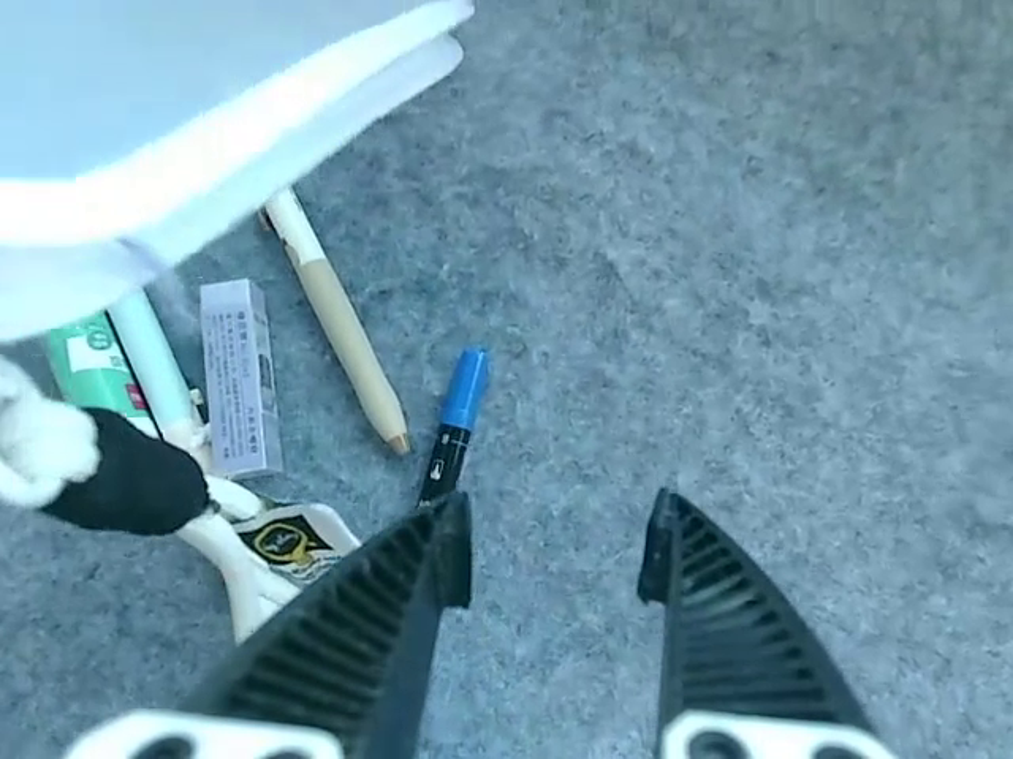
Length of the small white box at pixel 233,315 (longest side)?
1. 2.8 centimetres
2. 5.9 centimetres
2. 5.9 centimetres
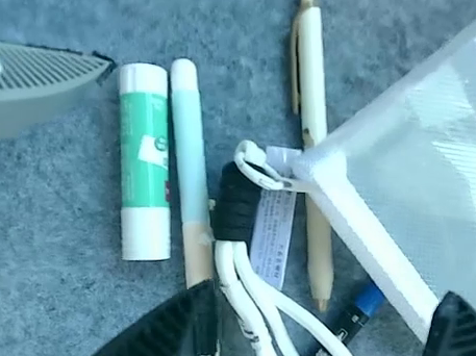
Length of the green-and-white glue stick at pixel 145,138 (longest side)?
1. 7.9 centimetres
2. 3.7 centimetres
1. 7.9 centimetres
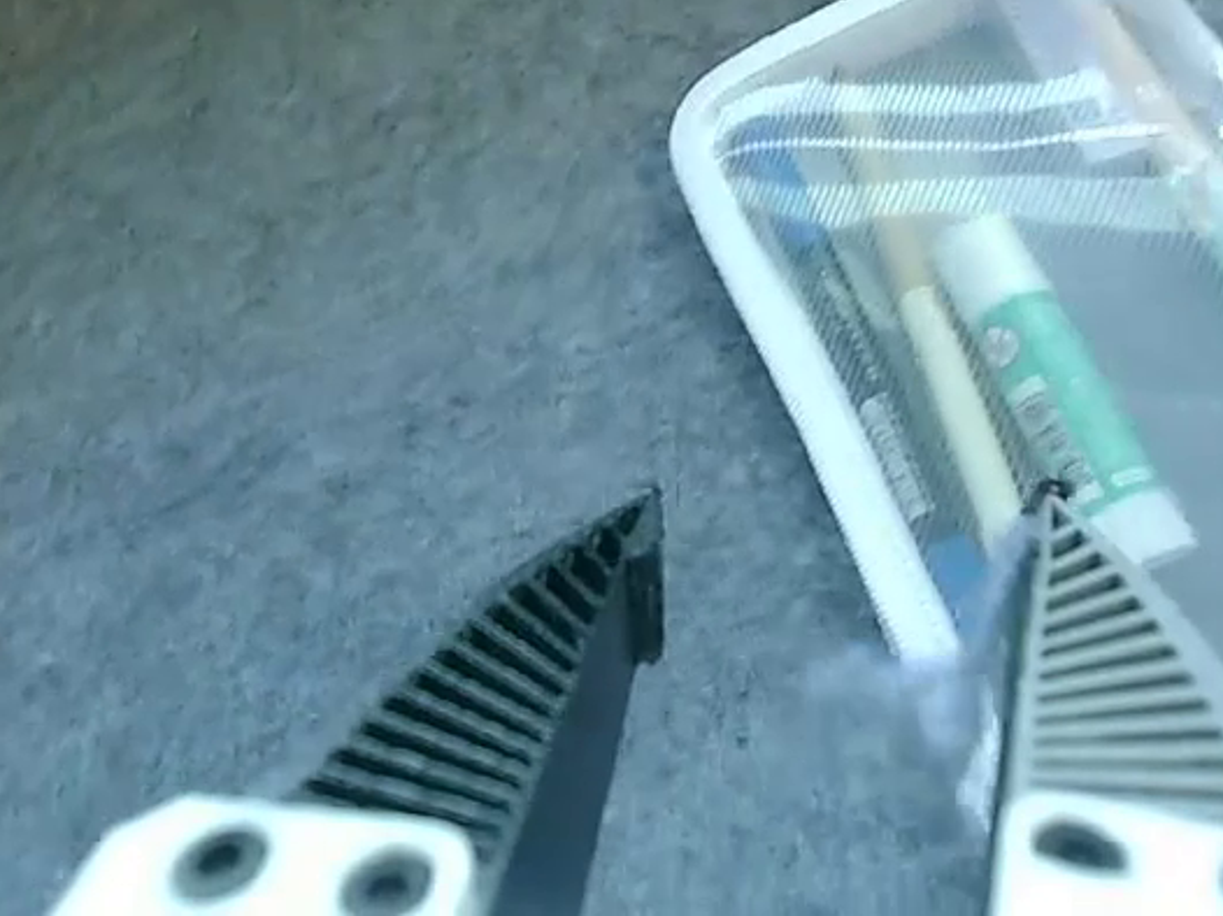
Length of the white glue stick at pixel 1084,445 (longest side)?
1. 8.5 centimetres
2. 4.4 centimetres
1. 8.5 centimetres
